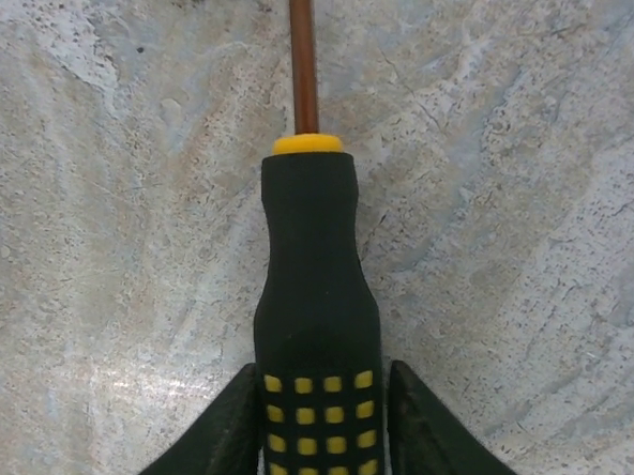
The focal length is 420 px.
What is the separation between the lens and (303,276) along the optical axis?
7.8 cm

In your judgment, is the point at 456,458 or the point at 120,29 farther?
the point at 120,29

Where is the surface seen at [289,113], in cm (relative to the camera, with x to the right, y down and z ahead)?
(-0.6, -2.7, 9.1)

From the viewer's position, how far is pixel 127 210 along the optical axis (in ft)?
0.318

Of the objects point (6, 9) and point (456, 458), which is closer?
point (456, 458)

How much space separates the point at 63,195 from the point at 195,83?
4.1cm

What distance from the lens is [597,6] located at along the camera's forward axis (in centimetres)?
8.3

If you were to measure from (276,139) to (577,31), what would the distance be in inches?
2.60

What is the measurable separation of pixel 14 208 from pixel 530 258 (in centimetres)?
12.0

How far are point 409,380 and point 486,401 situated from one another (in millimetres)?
31

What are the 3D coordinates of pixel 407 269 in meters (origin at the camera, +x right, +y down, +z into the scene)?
(0.020, 0.007, 0.095)

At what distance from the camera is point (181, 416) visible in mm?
105

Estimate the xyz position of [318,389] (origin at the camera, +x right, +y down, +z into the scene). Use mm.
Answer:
(0, 28, 78)

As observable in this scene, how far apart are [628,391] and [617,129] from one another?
0.195 ft

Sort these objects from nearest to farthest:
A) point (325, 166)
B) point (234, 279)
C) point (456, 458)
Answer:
point (456, 458) → point (325, 166) → point (234, 279)

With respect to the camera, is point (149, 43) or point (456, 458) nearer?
point (456, 458)

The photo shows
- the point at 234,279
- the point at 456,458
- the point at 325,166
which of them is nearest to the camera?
the point at 456,458

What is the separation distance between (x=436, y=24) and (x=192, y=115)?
2.19 inches

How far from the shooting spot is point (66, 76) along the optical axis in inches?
3.66

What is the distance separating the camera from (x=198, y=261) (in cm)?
9.8

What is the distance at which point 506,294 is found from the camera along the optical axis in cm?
9.4

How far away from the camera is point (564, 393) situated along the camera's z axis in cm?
9.7

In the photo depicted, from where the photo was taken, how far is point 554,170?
8.9cm
